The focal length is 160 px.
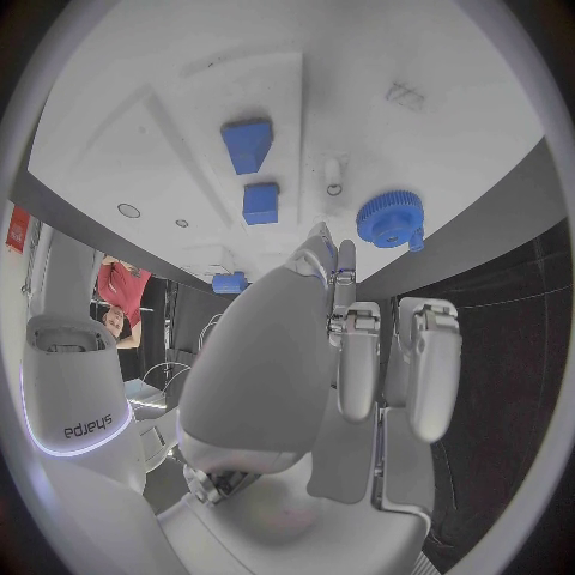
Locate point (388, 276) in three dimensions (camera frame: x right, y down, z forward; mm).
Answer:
(213, -22, 316)

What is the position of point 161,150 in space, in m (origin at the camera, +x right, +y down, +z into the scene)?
(-0.072, -0.062, 0.061)

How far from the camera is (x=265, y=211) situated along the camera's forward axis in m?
0.092

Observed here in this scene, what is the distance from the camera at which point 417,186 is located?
87mm

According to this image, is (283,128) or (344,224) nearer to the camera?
(283,128)

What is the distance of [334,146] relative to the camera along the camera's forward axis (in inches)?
2.95

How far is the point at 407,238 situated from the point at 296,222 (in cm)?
9.9

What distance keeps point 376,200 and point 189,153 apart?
0.129 m

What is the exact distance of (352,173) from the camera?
0.090 meters

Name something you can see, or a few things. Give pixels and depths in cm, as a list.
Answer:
- blue gear [389,221]: 10.5 cm

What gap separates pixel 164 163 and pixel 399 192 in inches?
6.18

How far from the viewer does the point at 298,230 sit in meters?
0.157

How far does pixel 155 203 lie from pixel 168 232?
0.052 metres

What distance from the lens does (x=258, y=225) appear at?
145 mm

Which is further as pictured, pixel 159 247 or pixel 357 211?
pixel 159 247

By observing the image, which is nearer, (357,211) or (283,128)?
(283,128)

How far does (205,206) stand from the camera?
112mm

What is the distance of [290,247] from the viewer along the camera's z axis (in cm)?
19.6
